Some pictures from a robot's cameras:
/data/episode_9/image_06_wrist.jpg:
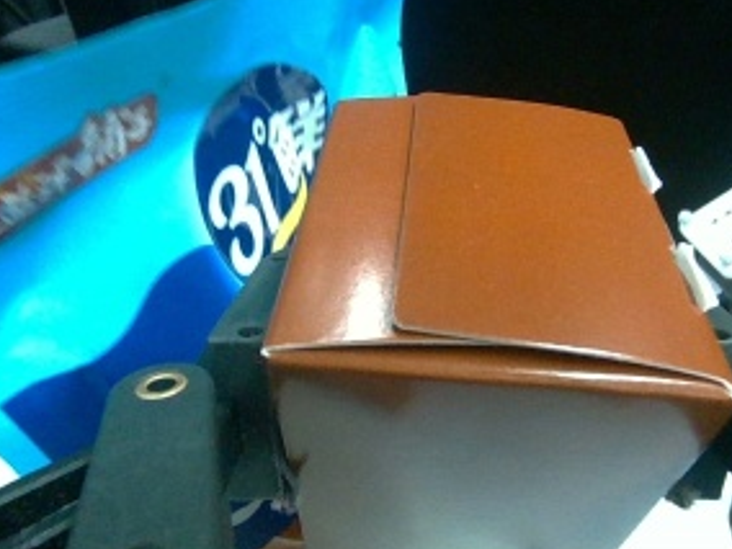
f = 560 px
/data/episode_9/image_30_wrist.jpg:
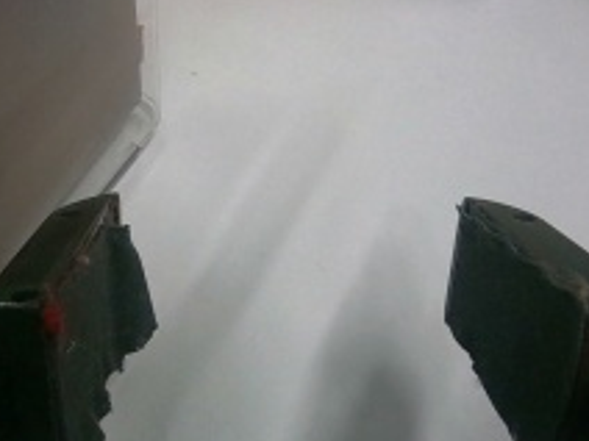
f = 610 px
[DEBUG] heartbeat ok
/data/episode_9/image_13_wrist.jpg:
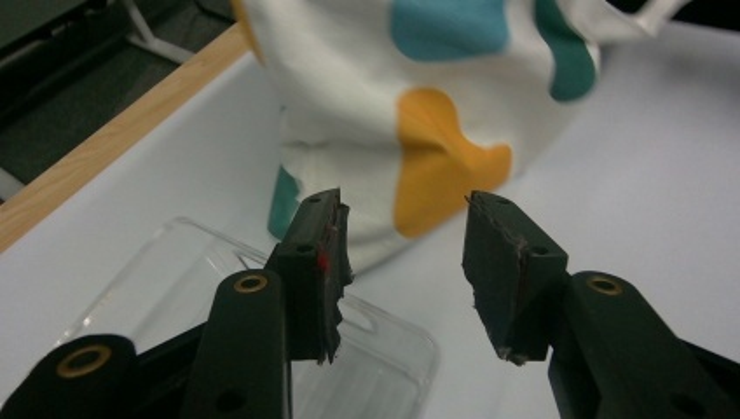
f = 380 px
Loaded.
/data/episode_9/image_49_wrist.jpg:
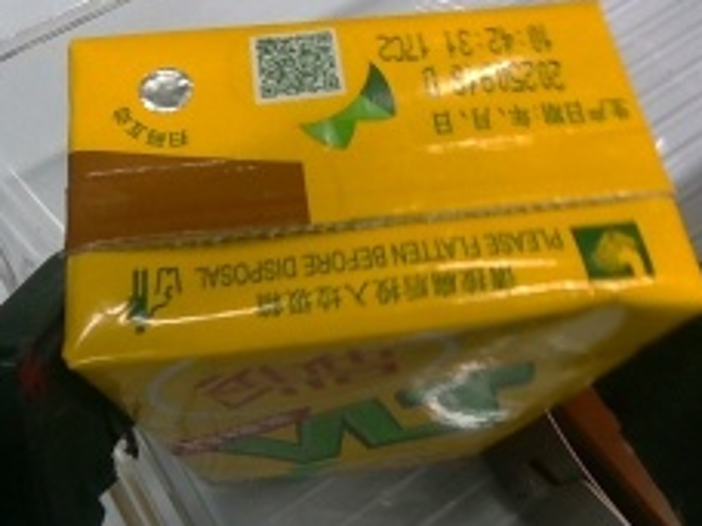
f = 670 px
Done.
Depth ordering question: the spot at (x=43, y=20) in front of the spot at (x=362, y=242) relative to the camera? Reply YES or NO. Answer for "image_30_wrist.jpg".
YES
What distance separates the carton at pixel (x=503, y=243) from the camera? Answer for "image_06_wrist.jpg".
It's 0.078 metres away.
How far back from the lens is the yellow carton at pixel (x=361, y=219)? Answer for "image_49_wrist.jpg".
Approximately 0.065 metres.
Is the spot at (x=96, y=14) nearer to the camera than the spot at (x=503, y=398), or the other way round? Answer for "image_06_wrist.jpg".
The spot at (x=503, y=398) is closer.
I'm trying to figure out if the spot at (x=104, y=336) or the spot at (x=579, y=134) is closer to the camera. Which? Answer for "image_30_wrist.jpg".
Pretty sure it's the spot at (x=104, y=336).
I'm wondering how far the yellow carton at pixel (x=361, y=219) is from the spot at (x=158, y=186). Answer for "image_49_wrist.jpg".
Close to 0.020 metres.
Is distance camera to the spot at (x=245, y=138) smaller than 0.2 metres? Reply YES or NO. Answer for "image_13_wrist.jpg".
NO
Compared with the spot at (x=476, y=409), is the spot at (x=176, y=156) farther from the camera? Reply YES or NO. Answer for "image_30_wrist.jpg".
YES
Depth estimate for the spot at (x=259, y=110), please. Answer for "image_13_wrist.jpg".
Roughly 0.366 metres from the viewpoint.
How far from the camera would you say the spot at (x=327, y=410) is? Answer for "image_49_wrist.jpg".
0.098 metres from the camera.
